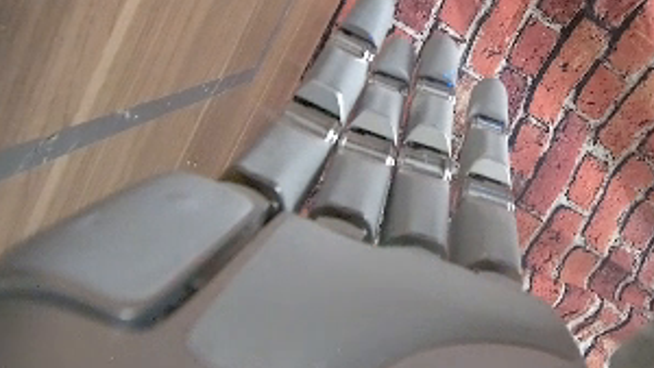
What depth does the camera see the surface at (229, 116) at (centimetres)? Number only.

55.3

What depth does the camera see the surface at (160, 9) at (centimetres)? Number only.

29.9

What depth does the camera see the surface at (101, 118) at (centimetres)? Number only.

31.5

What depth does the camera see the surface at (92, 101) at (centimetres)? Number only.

29.5

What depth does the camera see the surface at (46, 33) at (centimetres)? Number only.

23.2

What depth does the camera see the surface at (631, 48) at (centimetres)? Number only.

64.8

